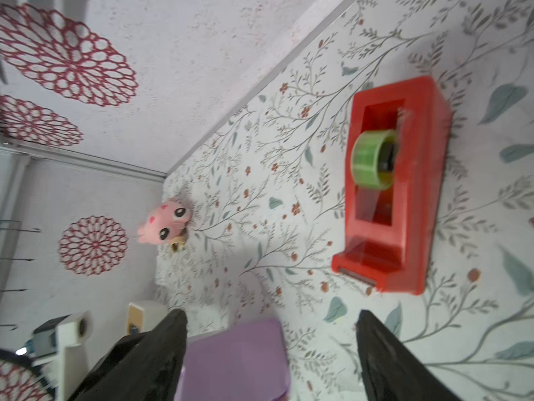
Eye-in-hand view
Q1. How long is a straight line from the fingertips to the tape at (373, 159), in inches?
A1. 5 inches.

